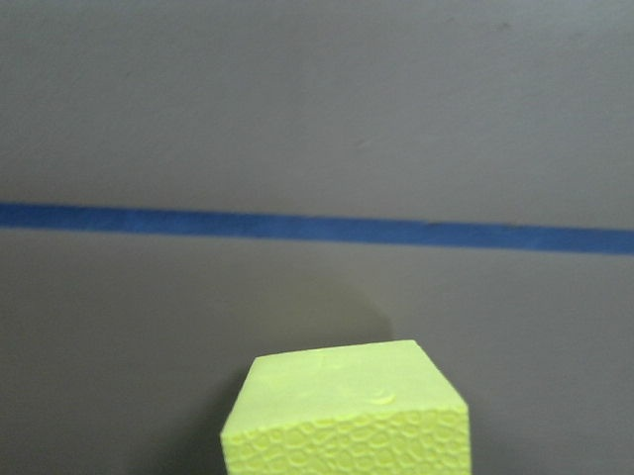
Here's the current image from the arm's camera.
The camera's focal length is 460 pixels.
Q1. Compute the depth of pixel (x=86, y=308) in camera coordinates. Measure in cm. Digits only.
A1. 17.9

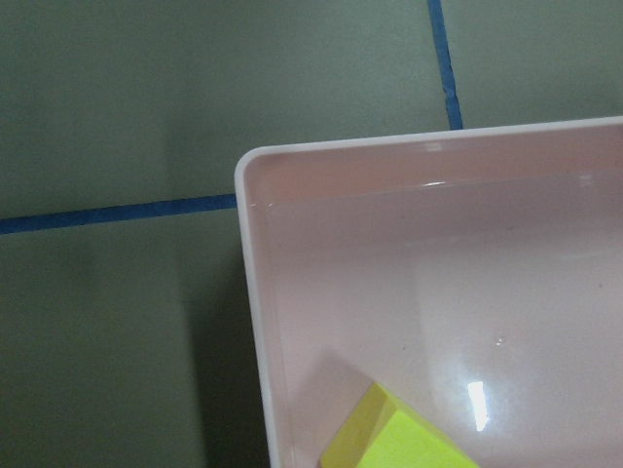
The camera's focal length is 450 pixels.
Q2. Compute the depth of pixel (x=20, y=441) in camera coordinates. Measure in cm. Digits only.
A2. 29.9

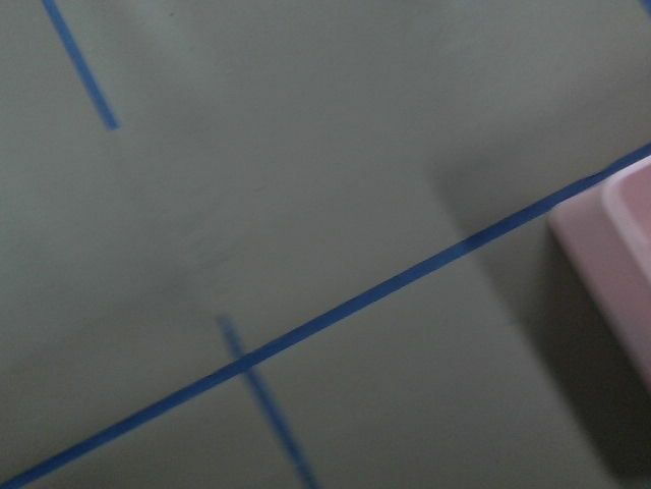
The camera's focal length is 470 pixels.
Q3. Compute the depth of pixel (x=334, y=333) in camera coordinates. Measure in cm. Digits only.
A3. 36.9

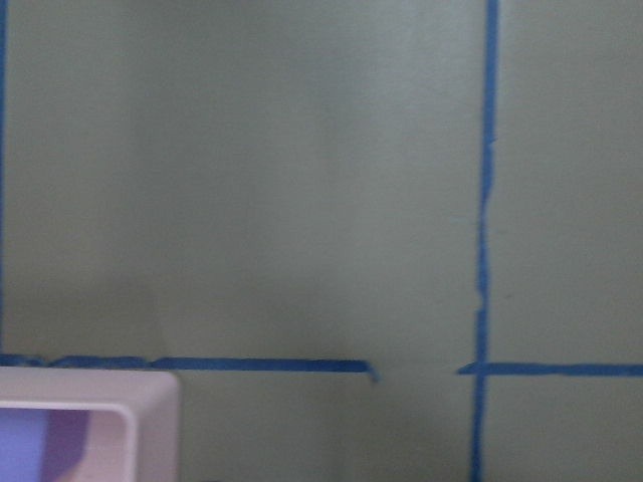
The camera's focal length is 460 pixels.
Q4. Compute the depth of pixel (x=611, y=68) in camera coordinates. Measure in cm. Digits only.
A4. 37.0

